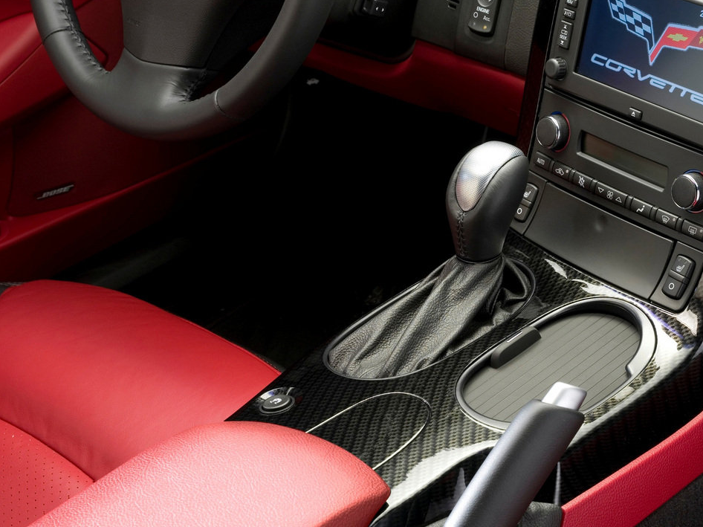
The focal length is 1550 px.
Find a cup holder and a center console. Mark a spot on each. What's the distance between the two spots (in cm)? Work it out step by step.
Cup holder: pixel (561, 356), depth ≈ 110.6 cm
Center console: pixel (620, 173), depth ≈ 118.4 cm
Offset in the image plane ≈ 13.7 cm
Depth offset = 118.4 - 110.6 = 7.8 cm
Straight-line distance = √(offset in the image plane² + depth offset²) = √(13.7² + 7.8²) = 15.8 cm
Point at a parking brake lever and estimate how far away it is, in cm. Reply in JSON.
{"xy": [516, 470], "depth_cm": 83.1}
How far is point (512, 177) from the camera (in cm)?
110.9
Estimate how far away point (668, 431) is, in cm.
109.1
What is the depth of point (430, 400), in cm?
104.1
